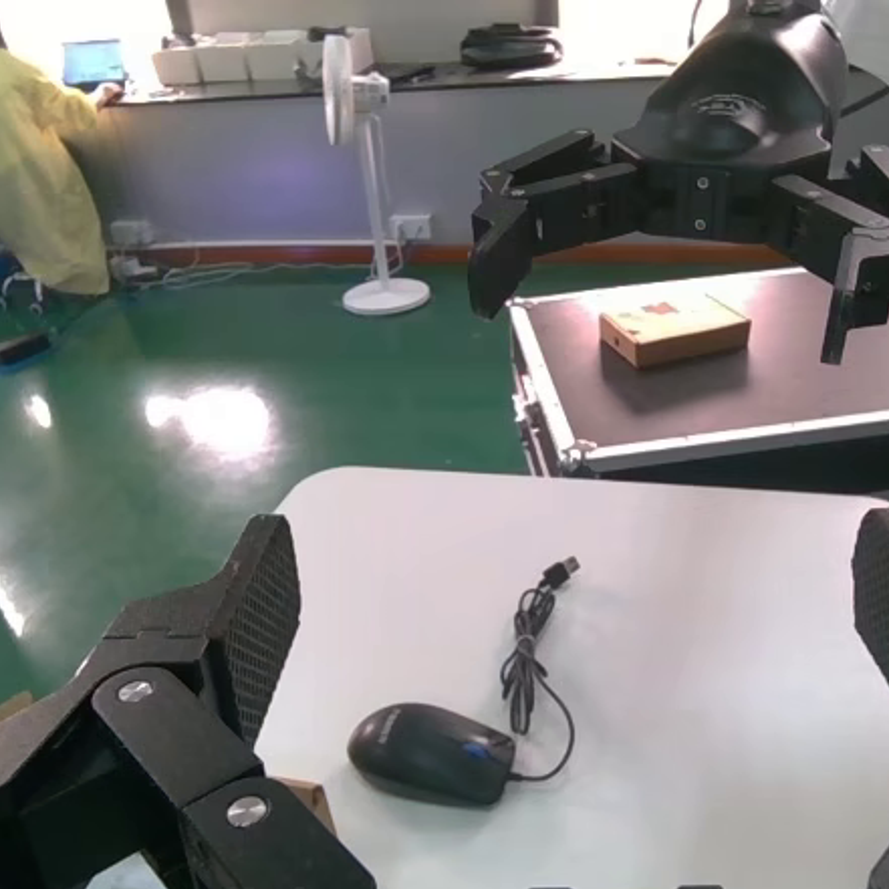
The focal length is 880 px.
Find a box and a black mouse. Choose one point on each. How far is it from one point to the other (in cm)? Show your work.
Box: at (684, 327), depth ≈ 159.1 cm
Black mouse: at (424, 750), depth ≈ 53.8 cm
Difference in the image plane ≈ 58.3 cm
Depth difference = 159.1 − 53.8 = 105.3 cm
Total distance = √(difference in the image plane² + depth difference²) = √(58.3² + 105.3²) = 120.4 cm
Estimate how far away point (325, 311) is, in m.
3.160
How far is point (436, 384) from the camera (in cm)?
266.9
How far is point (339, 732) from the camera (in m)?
0.586
